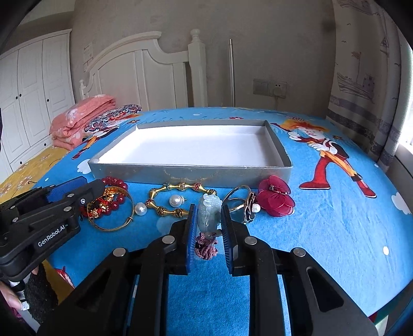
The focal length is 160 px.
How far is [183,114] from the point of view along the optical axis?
0.487 m

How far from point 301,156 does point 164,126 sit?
0.938 ft

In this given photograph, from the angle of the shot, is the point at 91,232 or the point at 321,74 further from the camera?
the point at 321,74

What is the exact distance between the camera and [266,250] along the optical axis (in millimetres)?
63

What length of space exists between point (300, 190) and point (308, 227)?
57mm

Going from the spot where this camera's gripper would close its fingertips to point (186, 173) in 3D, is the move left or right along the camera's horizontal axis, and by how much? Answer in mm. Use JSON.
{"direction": "left", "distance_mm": 25}

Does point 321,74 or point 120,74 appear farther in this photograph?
point 120,74

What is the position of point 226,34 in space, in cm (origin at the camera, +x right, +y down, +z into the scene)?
(9.9, -74.0, 62.6)

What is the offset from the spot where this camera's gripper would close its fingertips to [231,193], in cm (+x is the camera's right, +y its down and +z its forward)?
(2.4, -1.3, 3.7)

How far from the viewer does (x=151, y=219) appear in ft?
0.514

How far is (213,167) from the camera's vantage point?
0.576 ft

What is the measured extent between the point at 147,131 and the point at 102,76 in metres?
1.319

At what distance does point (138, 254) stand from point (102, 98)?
1390 millimetres

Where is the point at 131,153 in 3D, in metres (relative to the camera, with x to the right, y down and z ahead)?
(-0.147, -0.033, 0.281)

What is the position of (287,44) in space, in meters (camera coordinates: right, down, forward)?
(0.406, -0.640, 0.539)

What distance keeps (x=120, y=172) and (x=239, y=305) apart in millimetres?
211

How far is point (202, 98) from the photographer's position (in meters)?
0.838

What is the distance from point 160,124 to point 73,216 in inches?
10.96

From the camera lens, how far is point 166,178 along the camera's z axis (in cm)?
19.5

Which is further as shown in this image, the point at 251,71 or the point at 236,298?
the point at 251,71

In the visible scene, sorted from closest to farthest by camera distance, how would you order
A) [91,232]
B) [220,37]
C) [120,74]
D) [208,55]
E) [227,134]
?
[91,232]
[227,134]
[220,37]
[208,55]
[120,74]

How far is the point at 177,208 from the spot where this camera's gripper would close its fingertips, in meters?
0.052

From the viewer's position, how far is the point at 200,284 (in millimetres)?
101

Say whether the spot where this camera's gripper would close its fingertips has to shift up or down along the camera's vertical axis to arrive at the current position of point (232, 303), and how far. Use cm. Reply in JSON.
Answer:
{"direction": "down", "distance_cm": 6.0}

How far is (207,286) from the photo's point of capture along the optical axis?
0.323 feet

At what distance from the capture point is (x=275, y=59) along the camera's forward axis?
61.5 centimetres

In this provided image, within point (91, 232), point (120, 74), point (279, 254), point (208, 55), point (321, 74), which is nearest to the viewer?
point (279, 254)
